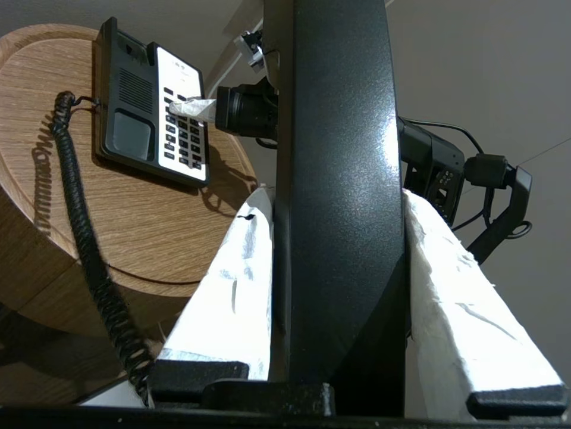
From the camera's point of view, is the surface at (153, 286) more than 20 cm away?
yes
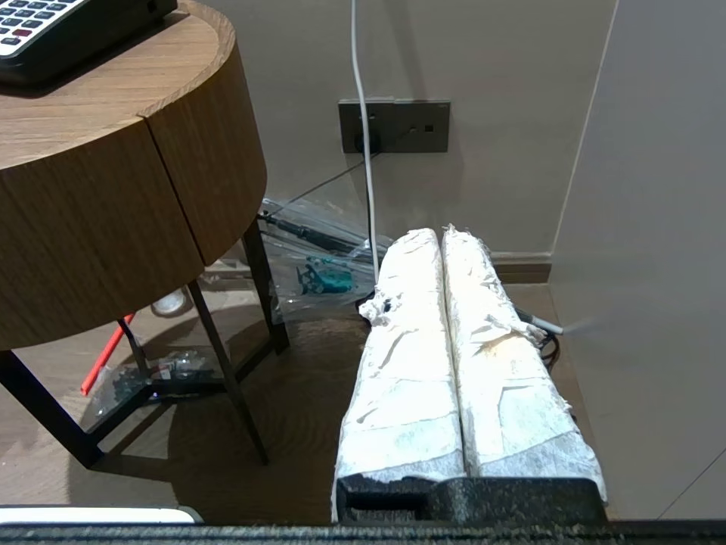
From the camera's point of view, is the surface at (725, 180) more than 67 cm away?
no
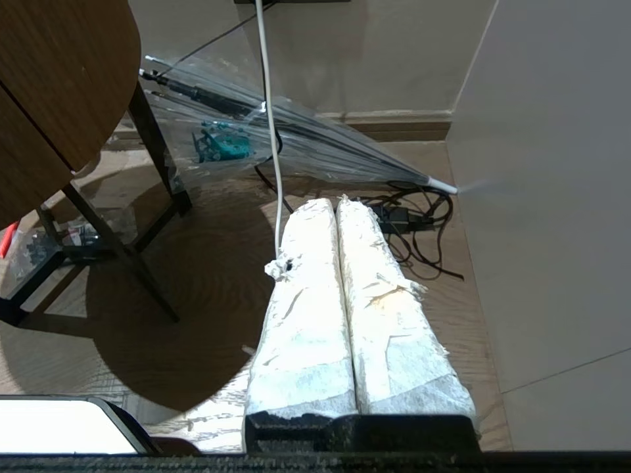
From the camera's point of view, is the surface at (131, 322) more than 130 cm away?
no
